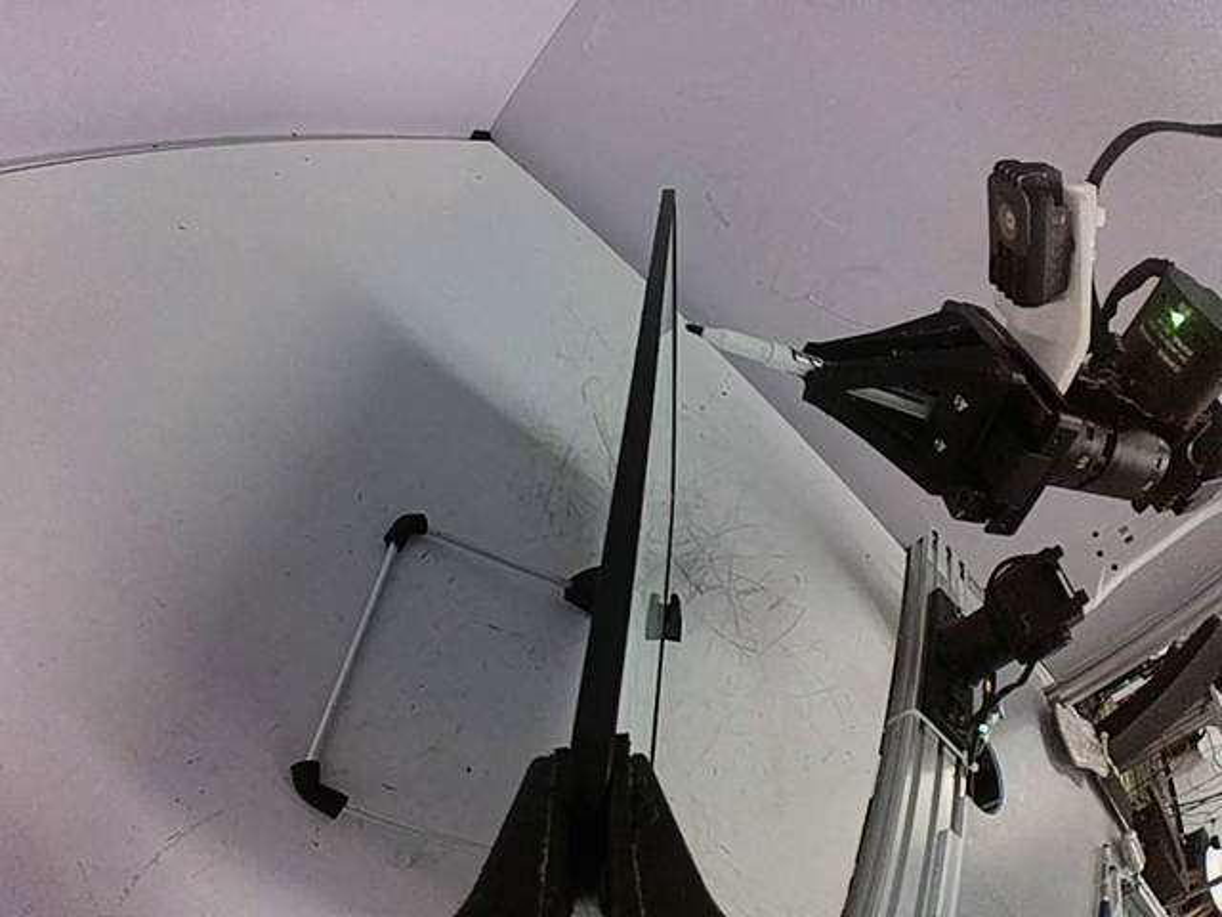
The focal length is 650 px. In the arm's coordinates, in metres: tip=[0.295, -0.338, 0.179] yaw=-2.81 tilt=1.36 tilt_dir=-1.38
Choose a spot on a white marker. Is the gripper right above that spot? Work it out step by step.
White marker: pixel (778, 358)
Going straight down, the gripper lands at: (331, 889)
Gap right in the picture ≈ 0.078 m
Gap up in the picture ≈ 0.175 m
Picture right, in the arm's axes = (cos(yaw), sin(yaw)) = (cos(-2.81), sin(-2.81)) = (-0.946, -0.326)
Picture up, in the arm's axes = (-sin(yaw), cos(yaw)) = (0.326, -0.946)
Move = gap right × picture right + gap up × picture up = 0.078 × (-0.946, -0.326) + 0.175 × (0.326, -0.946) = (-0.017, -0.191) m
Goal = tip + move = (0.295, -0.338) + (-0.017, -0.191) = (0.278, -0.529) m
Length of the move = √((-0.017)² + (-0.191)²) = 0.192 m
Lined up (within 0.02 m)? 0.192 ≥ 0.02, so no
